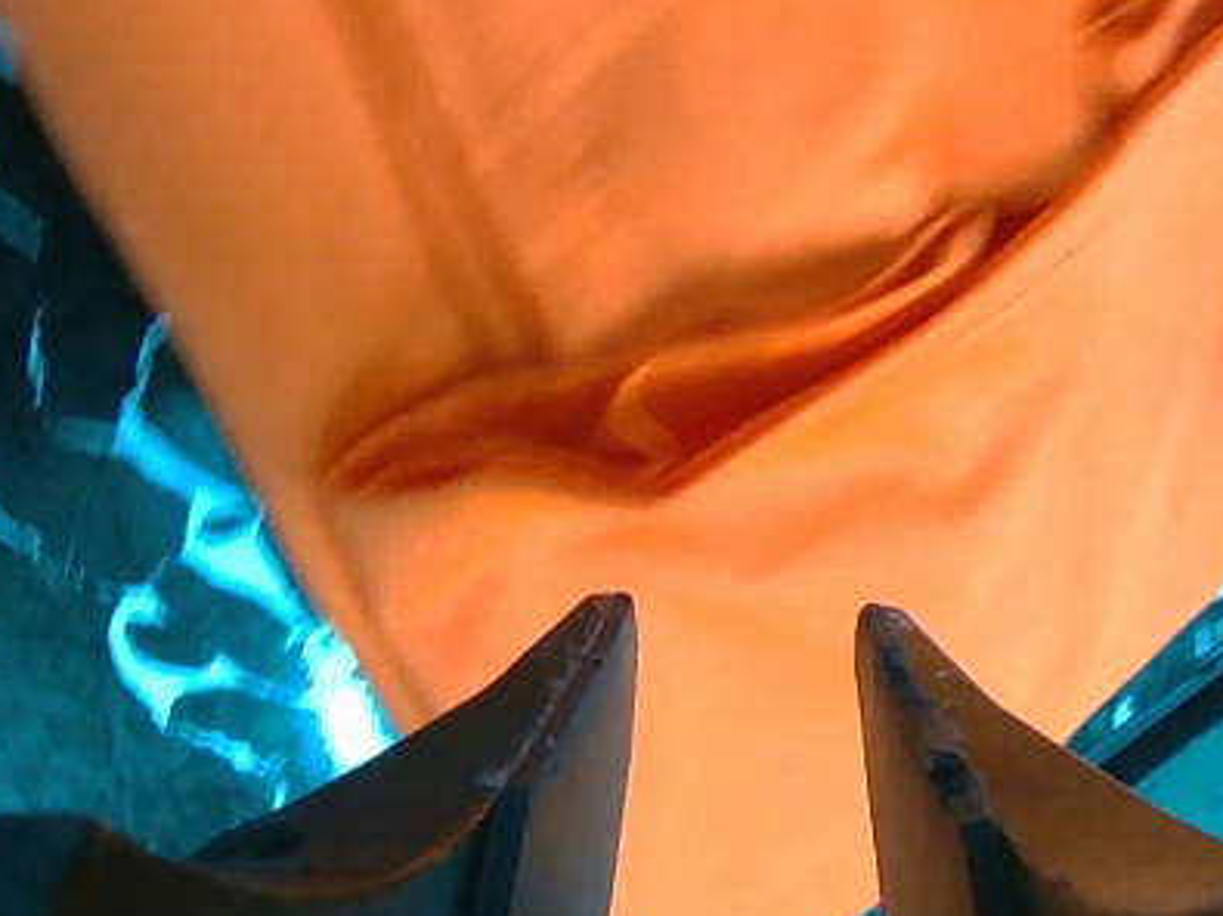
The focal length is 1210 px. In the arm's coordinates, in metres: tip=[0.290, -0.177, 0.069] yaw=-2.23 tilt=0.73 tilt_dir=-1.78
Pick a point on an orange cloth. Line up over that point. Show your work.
Orange cloth: pixel (744, 174)
Where the gripper would land: (555, 472)
Error right in the image ≈ 0.039 m
Error up in the image ≈ 0.036 m
Image right, in the arm's axes = (cos(yaw), sin(yaw)) = (cos(-2.23), sin(-2.23)) = (-0.612, -0.790)
Image up, in the arm's axes = (-sin(yaw), cos(yaw)) = (0.790, -0.612)
Move = error right × image right + error up × image up = 0.039 × (-0.612, -0.790) + 0.036 × (0.790, -0.612) = (0.005, -0.053) m
Goal = tip + move = (0.290, -0.177) + (0.005, -0.053) = (0.295, -0.230) m
Distance to move = √(0.005² + (-0.053)²) = 0.053 m
Lined up before the move (within 0.02 m)? 0.053 ≥ 0.02, so no
